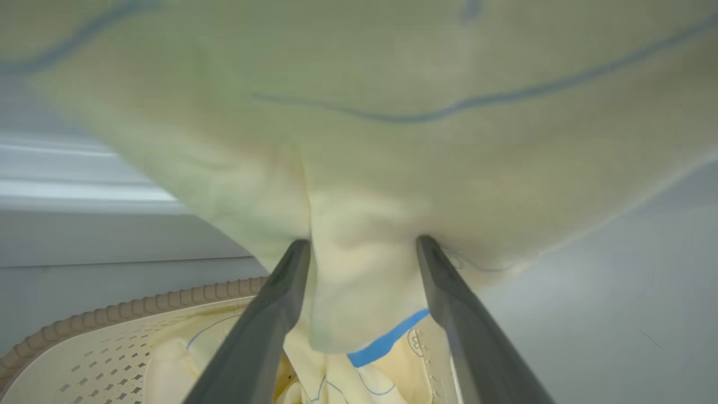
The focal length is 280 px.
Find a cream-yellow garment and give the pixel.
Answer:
(392, 169)

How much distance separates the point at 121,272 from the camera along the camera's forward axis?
21.5 cm
